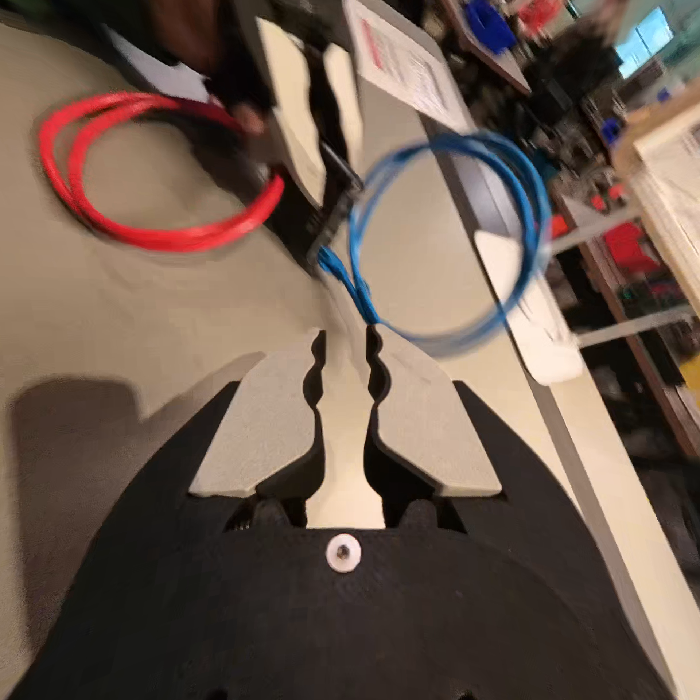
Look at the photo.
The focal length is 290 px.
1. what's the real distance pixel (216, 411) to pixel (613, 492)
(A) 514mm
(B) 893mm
A
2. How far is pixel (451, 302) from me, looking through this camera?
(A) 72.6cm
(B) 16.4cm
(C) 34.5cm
C
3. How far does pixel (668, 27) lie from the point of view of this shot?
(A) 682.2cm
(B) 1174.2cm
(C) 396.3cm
C
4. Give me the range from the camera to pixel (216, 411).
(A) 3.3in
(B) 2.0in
A
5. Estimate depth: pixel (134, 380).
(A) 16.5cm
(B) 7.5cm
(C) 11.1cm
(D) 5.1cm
A
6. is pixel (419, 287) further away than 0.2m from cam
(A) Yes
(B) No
A
